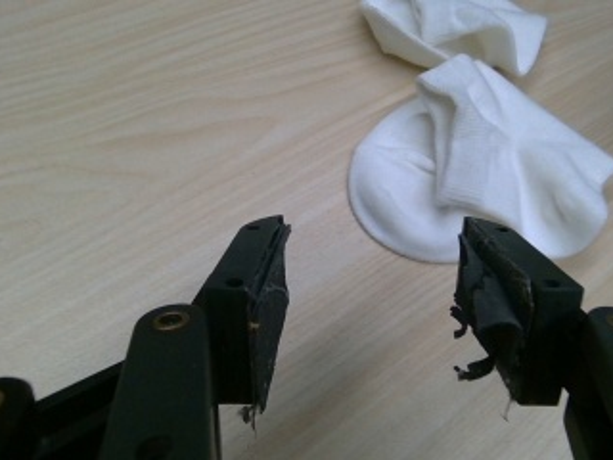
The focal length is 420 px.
Q: Does the camera see the spot at (276, 248) at a greater distance than the spot at (426, 439)? (Y/N)
A: N.
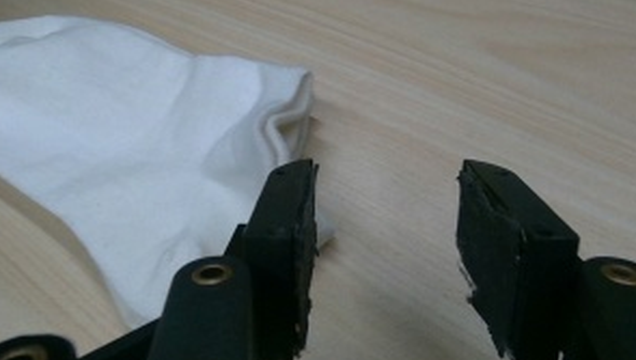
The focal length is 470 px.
Q: Does the camera see the spot at (440, 333) at a greater distance than the spot at (65, 91)? (Y/N)
A: N.
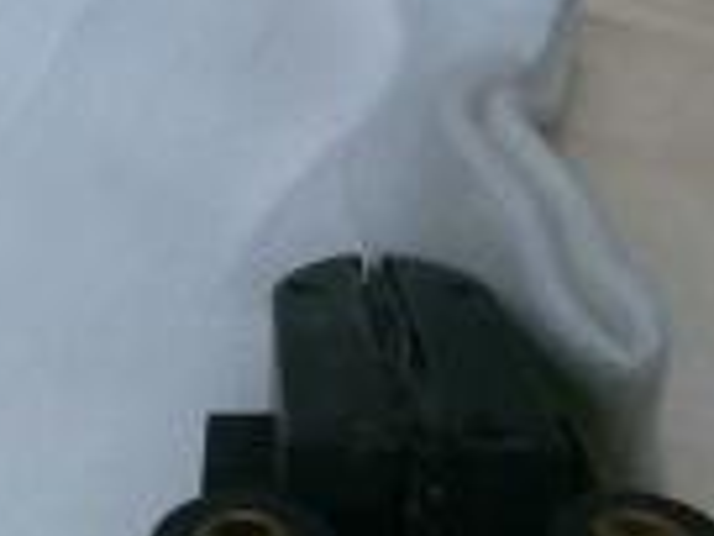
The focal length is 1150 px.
Q: Does the camera see the spot at (611, 91) at a greater distance than the spot at (44, 486)? (Y/N)
A: Y.
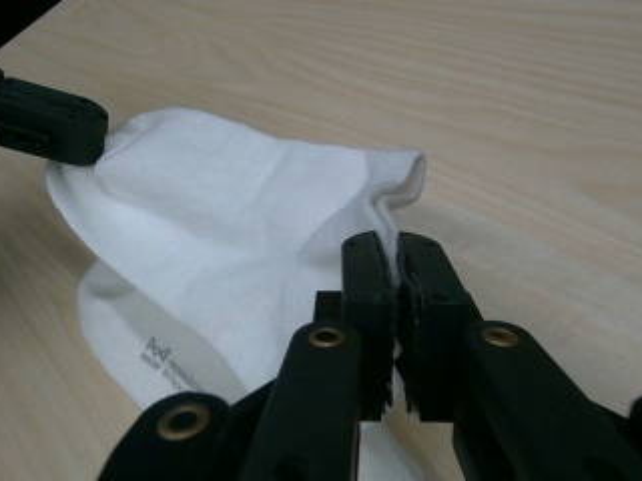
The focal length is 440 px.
Q: Does the camera see the spot at (123, 191) at a greater distance than the spot at (518, 33)? (Y/N)
A: N.
